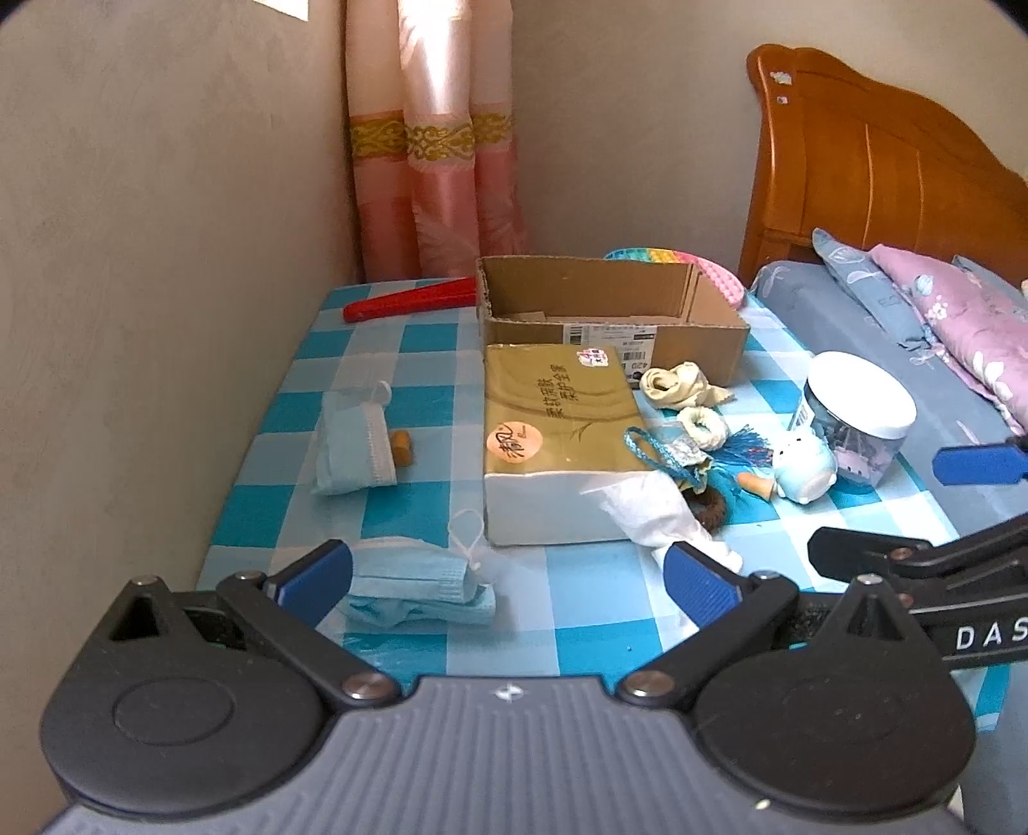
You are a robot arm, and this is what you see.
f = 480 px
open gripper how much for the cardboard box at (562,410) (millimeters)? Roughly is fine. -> About 74 millimeters
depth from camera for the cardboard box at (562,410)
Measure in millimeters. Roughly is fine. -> About 273 millimeters
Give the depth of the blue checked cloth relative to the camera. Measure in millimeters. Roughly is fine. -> About 240 millimeters
